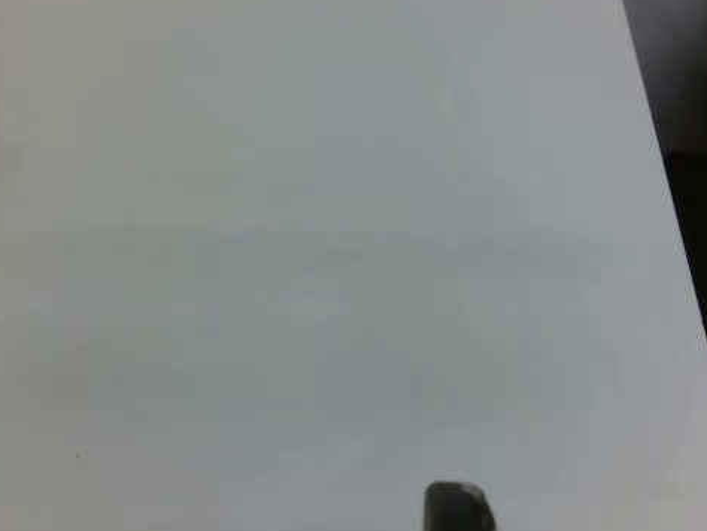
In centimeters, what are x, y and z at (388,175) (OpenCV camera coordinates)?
(2.2, -5.7, 58.1)

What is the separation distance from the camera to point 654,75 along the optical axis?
116.2 centimetres

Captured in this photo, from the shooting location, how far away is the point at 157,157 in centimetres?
58.0

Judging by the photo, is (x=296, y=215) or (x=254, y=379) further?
(x=296, y=215)

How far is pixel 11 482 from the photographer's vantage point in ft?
1.54

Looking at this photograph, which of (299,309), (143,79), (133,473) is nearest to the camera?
(133,473)

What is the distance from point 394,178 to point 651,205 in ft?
0.52

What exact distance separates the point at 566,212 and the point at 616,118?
0.278 feet

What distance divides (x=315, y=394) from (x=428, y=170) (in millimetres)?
170

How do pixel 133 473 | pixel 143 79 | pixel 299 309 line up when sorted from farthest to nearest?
pixel 143 79 > pixel 299 309 > pixel 133 473

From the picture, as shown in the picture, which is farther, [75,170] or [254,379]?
[75,170]

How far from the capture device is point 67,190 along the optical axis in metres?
0.56

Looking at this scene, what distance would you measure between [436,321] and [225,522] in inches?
6.52

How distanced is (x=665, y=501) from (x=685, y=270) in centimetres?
14.7

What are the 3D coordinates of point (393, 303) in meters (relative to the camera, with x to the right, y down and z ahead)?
(0.023, 0.022, 0.534)

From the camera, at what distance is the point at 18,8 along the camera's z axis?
64.0cm

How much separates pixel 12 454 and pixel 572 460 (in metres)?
0.30

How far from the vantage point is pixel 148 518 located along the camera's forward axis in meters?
0.46

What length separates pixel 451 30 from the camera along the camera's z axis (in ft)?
2.12

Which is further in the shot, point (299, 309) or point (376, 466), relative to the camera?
point (299, 309)

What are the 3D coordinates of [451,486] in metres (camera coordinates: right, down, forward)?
(0.051, 0.117, 0.478)

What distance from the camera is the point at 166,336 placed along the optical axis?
0.52 meters

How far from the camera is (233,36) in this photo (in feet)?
2.08
